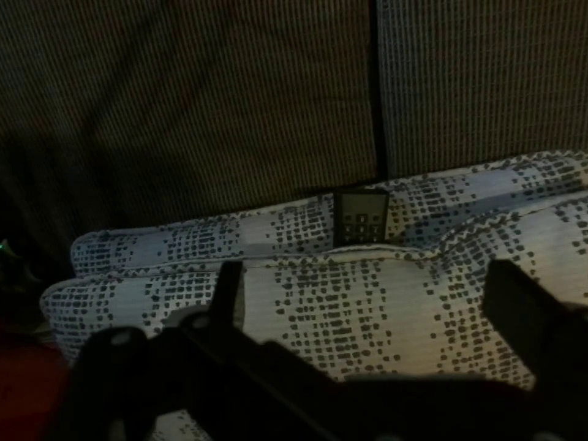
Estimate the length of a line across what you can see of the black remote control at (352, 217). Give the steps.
Physical span ≈ 4.9 cm
Endpoints: (333, 217), (387, 217)
Span in the image = 387 - 333 = 54 px
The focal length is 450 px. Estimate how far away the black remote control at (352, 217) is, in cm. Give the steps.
Distance from the camera = focal length * physical span / span in the image = 450 * 4.9 / 54 = 40.8 cm
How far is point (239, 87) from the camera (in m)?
0.45
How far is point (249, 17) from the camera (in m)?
0.42
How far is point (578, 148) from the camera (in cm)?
43.1
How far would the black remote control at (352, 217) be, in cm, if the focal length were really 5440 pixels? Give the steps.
Distance from the camera = focal length * physical span / span in the image = 5440 * 4.9 / 54 = 493.6 cm
